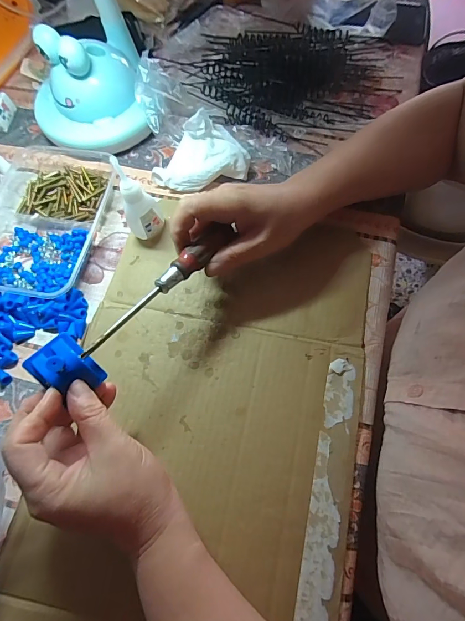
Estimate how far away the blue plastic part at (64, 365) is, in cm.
24.2
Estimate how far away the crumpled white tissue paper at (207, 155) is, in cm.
36.0
